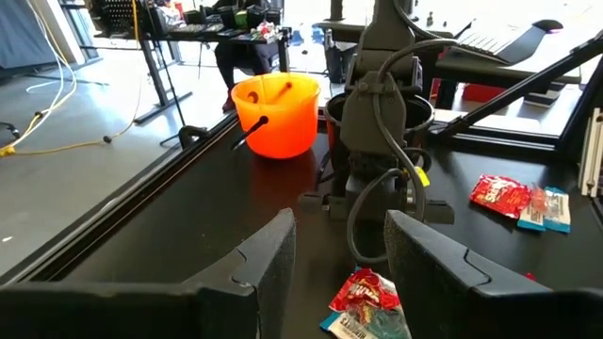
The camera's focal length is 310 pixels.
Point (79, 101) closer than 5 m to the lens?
Yep.
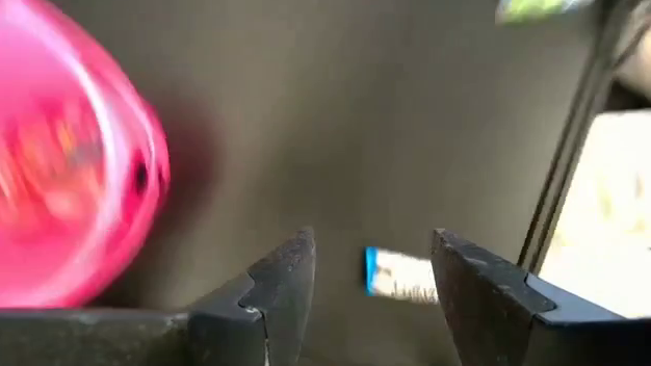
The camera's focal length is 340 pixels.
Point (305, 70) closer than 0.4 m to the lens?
Yep.
